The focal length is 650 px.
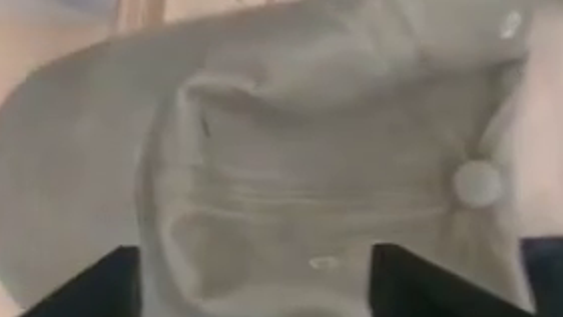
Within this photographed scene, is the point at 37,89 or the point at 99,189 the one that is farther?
the point at 37,89

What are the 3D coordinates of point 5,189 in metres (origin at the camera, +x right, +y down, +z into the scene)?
(-0.106, 0.012, 0.237)

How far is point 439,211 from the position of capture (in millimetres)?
230

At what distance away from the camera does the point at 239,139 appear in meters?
0.21

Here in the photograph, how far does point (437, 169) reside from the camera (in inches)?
9.09

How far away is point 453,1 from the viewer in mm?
209

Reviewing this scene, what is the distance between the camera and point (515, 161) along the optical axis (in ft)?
0.86

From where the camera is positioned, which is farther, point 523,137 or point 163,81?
point 523,137

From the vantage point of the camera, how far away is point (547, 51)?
264 mm

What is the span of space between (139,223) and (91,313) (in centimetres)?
13.9

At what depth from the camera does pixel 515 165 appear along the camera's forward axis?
0.26m

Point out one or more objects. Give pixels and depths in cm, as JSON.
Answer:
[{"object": "tan hat", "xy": [309, 177], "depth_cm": 22.1}]

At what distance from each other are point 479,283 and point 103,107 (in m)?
0.14

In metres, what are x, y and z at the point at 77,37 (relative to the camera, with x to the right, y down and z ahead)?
(-0.093, -0.055, 0.284)

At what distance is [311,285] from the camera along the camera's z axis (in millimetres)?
195

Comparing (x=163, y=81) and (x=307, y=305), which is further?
(x=163, y=81)

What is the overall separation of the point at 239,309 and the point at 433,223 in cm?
7.8

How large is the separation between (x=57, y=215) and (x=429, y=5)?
14.5cm
